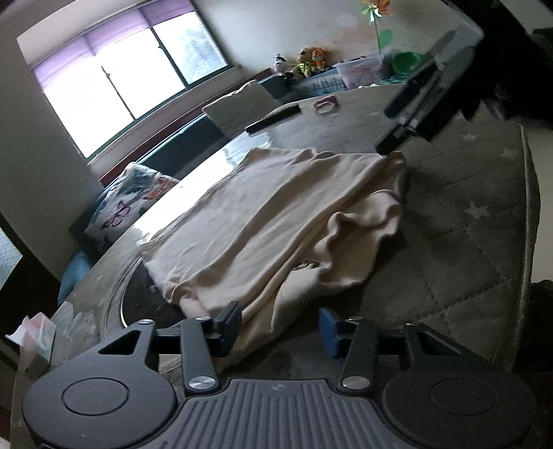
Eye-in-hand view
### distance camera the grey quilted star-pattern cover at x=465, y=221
16.7 centimeters.

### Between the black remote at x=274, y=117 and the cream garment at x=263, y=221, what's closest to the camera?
The cream garment.

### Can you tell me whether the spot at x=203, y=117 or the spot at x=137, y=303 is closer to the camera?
The spot at x=137, y=303.

